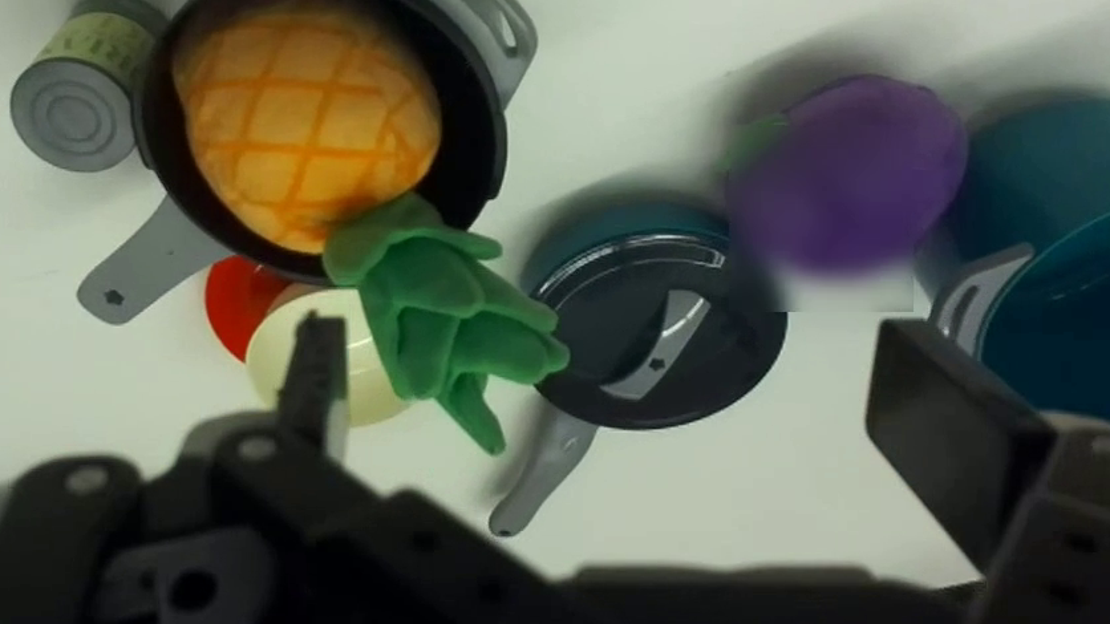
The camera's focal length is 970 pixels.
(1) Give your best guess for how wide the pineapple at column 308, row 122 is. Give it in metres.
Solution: 0.073 m
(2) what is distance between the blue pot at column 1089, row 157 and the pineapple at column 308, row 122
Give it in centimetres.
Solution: 27.4 cm
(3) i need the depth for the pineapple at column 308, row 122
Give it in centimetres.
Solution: 28.4 cm
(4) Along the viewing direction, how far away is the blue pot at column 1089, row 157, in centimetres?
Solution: 34.2 cm
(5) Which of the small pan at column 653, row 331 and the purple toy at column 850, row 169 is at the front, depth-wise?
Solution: the purple toy
